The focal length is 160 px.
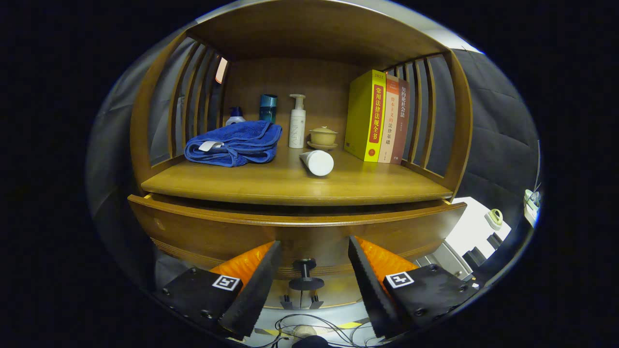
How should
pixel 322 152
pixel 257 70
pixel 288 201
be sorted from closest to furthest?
pixel 288 201, pixel 322 152, pixel 257 70

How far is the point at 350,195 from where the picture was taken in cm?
19.6

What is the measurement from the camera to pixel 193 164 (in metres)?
0.259

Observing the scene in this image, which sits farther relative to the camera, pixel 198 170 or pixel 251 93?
pixel 251 93

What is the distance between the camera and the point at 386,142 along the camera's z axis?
368 mm

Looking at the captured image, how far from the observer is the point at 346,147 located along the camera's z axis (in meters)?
0.498

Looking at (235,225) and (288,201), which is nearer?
(235,225)

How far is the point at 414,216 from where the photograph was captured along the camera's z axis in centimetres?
14.9

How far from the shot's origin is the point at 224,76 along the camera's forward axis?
0.357 meters

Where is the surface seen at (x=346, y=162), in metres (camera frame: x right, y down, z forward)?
(0.073, -0.048, 0.354)

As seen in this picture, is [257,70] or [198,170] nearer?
[198,170]

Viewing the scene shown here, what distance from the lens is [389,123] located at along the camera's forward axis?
0.348m

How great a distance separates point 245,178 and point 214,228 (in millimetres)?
109

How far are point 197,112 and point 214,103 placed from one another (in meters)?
0.120

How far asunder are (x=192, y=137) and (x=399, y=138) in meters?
0.543

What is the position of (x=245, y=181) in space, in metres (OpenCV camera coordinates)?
(-0.097, 0.001, 0.212)

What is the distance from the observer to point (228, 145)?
0.256 metres

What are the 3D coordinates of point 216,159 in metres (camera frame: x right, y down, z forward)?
(-0.186, -0.047, 0.261)

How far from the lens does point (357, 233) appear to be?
146 mm

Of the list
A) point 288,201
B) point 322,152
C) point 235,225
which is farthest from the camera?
point 322,152

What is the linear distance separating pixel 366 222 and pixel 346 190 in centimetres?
7.5

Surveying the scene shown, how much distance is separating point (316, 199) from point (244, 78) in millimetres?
530

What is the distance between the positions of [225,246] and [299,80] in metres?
0.543
